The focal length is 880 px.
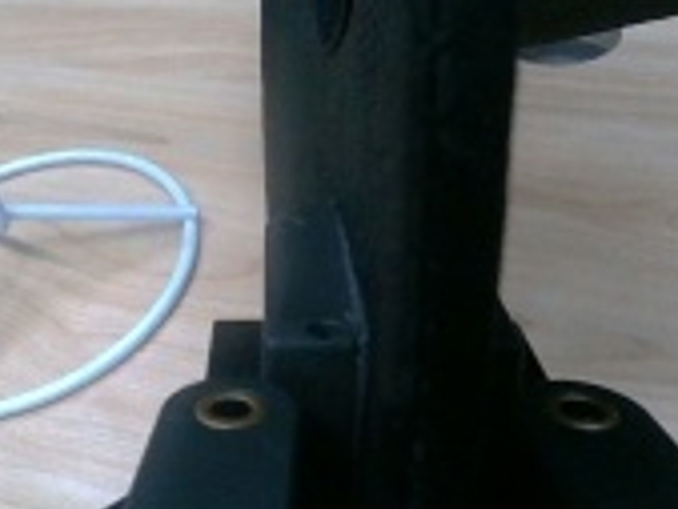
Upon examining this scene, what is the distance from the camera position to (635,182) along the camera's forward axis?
0.309m

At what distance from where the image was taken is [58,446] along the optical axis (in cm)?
25.7

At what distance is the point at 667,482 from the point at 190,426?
3.7 centimetres

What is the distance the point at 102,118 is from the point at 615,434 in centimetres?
35.2

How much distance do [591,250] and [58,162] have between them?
0.219m

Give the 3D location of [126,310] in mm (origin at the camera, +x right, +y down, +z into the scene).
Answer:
(-73, 19, 296)

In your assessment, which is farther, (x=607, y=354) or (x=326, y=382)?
(x=607, y=354)

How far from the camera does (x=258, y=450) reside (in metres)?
0.069

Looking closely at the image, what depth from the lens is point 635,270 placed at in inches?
11.01

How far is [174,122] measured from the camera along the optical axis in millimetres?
379

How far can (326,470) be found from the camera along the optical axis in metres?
0.080

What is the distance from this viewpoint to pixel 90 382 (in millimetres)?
274

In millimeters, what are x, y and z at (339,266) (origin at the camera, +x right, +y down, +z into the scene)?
(0, 1, 87)

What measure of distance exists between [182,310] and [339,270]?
0.697 ft

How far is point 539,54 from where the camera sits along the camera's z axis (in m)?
0.376

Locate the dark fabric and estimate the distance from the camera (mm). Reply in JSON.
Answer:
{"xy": [403, 218], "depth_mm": 58}

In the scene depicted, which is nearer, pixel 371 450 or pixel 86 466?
pixel 371 450

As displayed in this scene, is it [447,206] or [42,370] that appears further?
[42,370]
